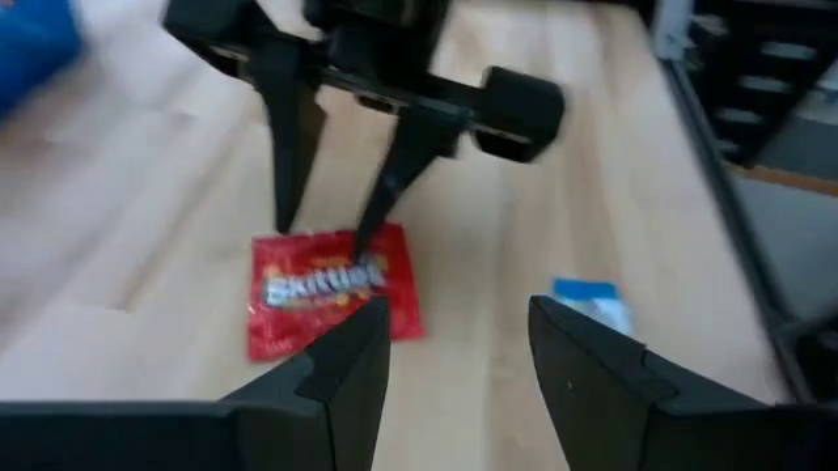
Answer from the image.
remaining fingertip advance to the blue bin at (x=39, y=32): 9.3 inches
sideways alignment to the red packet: 2.7 inches left
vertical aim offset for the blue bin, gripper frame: 3.6 inches up
